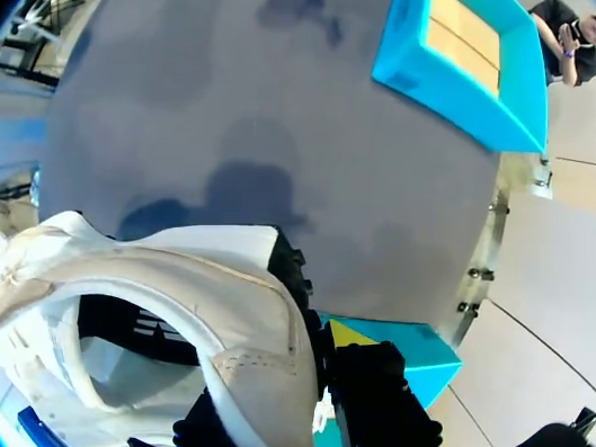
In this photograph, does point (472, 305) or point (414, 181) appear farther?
point (472, 305)

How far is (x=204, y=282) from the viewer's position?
0.262 feet

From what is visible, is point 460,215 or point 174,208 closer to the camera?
point 174,208

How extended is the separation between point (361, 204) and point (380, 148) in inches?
3.72

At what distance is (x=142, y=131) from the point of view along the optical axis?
0.298 m

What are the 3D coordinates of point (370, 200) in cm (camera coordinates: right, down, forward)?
(11.2, -3.6, 35.9)

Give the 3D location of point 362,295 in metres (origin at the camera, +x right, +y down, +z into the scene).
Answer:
(0.114, 0.128, 0.398)

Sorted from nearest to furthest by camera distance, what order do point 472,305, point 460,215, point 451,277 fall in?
point 460,215 < point 451,277 < point 472,305

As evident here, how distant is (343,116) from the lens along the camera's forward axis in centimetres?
32.5

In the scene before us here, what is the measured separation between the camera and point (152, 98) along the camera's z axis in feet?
0.941

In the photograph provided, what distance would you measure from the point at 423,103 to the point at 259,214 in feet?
1.062

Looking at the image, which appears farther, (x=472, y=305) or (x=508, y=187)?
(x=472, y=305)

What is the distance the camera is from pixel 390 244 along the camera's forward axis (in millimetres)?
380

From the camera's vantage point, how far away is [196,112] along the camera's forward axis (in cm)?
30.3

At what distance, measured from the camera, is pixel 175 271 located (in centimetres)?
8.0

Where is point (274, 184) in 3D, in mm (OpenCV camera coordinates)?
(-34, -57, 340)

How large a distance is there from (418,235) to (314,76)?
12.47 inches

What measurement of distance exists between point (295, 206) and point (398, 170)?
17.5 cm

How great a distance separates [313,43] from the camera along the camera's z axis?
0.292 metres

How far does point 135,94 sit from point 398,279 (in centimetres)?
56.5

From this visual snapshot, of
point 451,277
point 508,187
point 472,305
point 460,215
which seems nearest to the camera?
point 460,215

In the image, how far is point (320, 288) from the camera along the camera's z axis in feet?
1.268

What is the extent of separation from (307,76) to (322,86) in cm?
2.8
